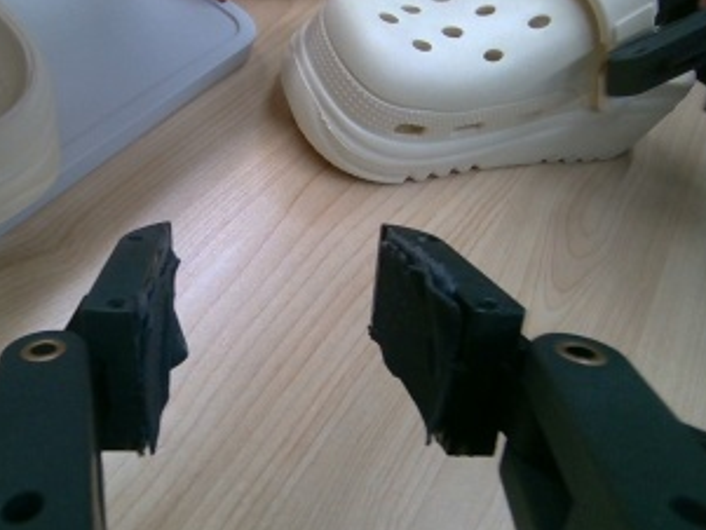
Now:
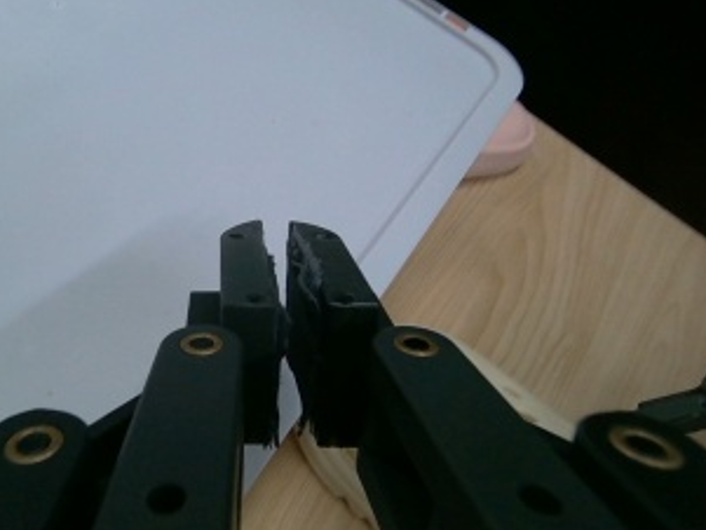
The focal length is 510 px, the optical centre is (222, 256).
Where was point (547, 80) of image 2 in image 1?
out of view
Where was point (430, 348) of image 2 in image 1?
on the gripper
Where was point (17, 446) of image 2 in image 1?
on the gripper
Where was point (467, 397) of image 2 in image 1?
on the gripper
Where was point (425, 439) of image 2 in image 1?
on the gripper
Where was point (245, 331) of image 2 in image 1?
on the gripper
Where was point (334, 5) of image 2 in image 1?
out of view
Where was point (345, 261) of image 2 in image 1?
on the gripper
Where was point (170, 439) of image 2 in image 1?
on the gripper
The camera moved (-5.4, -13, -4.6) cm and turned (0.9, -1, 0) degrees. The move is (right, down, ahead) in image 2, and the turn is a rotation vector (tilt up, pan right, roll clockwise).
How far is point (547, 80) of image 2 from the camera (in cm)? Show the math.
Match in image 1: out of view, so can't triangulate
Estimated depth ≈ 61.6 cm
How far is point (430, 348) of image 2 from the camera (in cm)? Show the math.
Match in image 1: it moves with the camera, so can't triangulate
Estimated depth ≈ 7.2 cm
